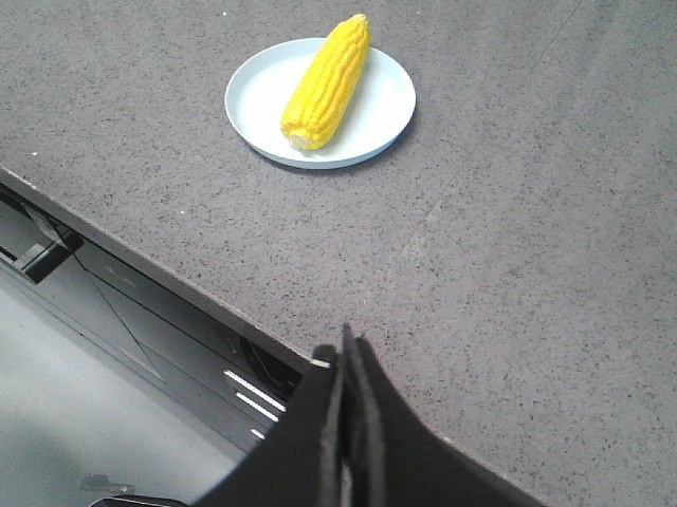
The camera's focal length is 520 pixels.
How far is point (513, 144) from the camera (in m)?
0.494
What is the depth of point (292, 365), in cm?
39.3
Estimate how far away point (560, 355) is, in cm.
37.0
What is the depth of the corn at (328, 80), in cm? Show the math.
True size ~ 4.9 cm
Edge pixels: (307, 68), (353, 94)
Size in pixels = sqrt((353 - 307)**2 + (94 - 68)**2) = 53 px
Depth = focal length * true size / size in pixels = 520 * 4.9 / 53 = 48.1 cm
